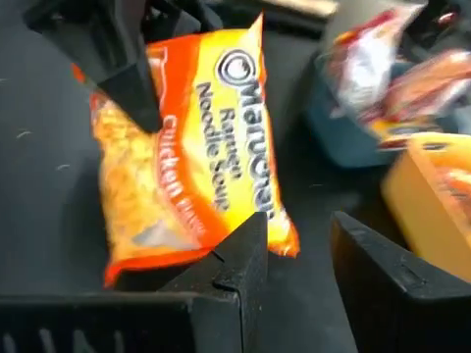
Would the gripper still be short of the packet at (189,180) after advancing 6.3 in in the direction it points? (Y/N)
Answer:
N
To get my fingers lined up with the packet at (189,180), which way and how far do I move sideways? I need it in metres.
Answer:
0.059 m to the left
